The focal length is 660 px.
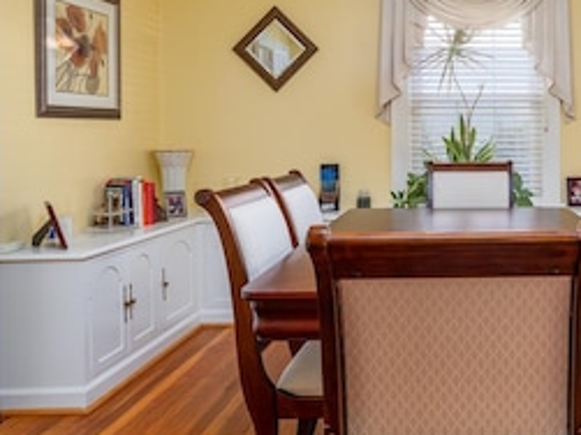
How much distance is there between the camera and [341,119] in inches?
180

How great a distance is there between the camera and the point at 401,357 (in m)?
1.32

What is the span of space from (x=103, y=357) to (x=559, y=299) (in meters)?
2.64

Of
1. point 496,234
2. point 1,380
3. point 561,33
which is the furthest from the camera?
point 561,33

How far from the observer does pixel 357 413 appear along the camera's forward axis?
4.53 ft

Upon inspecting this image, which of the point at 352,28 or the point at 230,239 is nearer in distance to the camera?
the point at 230,239

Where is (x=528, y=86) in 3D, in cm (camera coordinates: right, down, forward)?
(164, -90, 423)

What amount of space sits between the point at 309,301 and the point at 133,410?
5.73 feet

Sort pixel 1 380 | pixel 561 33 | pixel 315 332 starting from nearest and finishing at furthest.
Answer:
1. pixel 315 332
2. pixel 1 380
3. pixel 561 33

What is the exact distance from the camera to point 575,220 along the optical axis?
2.87m

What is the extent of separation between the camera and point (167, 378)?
144 inches

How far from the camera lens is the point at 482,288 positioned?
4.03 ft

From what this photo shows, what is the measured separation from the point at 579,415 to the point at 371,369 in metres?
0.43

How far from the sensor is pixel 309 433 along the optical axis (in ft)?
8.87

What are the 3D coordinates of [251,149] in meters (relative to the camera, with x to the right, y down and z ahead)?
(-0.23, -0.49, 4.76)

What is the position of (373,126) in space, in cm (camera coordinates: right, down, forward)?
(60, -64, 454)

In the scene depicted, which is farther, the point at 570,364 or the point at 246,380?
the point at 246,380

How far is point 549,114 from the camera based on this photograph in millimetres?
4205

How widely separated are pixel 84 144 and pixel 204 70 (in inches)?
43.3

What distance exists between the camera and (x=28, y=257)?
3278 mm

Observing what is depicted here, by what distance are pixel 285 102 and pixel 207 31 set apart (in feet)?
2.40

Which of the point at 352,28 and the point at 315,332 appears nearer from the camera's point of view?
the point at 315,332

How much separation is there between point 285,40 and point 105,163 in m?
1.39
